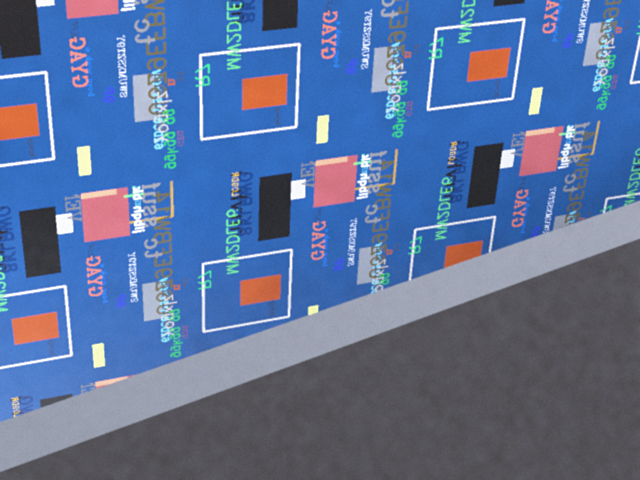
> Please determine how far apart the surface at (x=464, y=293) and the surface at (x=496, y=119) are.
around 23.3cm
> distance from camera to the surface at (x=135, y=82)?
around 57.2cm
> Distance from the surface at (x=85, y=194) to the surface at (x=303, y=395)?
around 22.3cm
